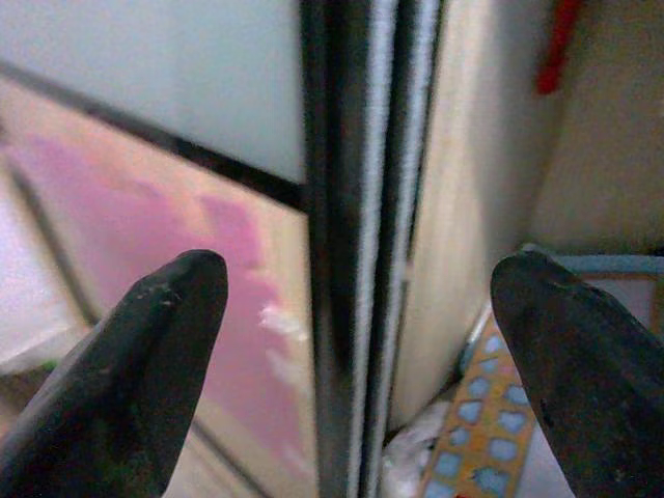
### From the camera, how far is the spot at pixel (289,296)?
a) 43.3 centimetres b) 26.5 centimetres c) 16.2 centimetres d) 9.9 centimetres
b

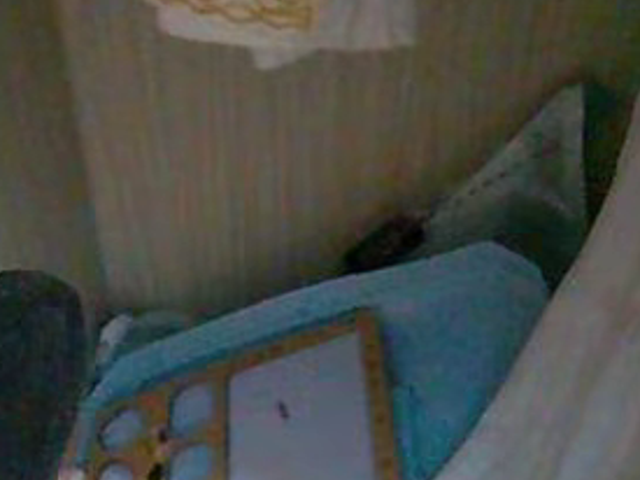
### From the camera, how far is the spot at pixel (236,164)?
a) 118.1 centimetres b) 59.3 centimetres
b

